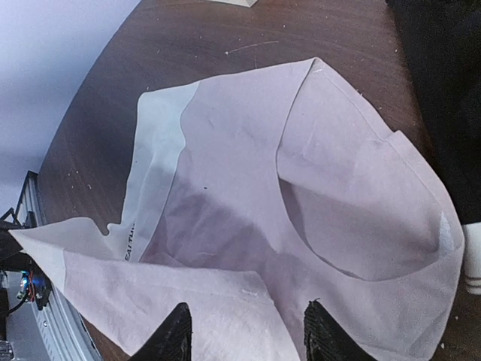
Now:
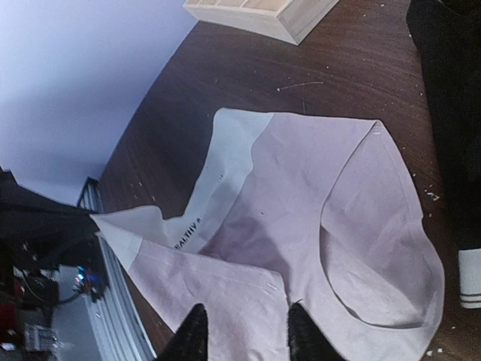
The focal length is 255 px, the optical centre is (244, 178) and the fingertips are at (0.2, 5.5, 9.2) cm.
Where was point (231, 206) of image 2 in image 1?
[168, 192]
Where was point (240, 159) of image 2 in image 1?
[170, 137]
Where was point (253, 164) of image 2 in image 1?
[185, 137]
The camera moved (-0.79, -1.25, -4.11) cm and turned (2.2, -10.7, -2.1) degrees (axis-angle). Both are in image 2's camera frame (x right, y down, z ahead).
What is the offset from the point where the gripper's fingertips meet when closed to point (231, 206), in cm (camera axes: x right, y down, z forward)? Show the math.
In image 1: (168, 192)
Lens distortion: too large to triangulate
Estimated depth ≈ 24.8 cm
Right of the camera = (x − centre x) × depth / focal length = (231 − 244) × 24.8 / 255 = -1.3 cm
Down from the camera = (y − centre y) × depth / focal length = (206 − 178) × 24.8 / 255 = 2.7 cm
Offset = (right, down, depth) − fingertips = (-1.3, 2.7, 24.8) − (0.2, 5.5, 9.2) = (-1.5, -2.8, 15.6) cm
Is that point where the fingertips would close? no
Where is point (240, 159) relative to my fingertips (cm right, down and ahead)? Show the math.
In image 1: (170, 137)
Lens distortion: too large to triangulate
Estimated depth ≈ 25.3 cm
Right of the camera = (x − centre x) × depth / focal length = (240 − 244) × 25.3 / 255 = -0.4 cm
Down from the camera = (y − centre y) × depth / focal length = (159 − 178) × 25.3 / 255 = -1.9 cm
Offset = (right, down, depth) − fingertips = (-0.4, -1.9, 25.3) − (0.2, 5.5, 9.2) = (-0.6, -7.4, 16.1) cm
Is that point where the fingertips would close? no
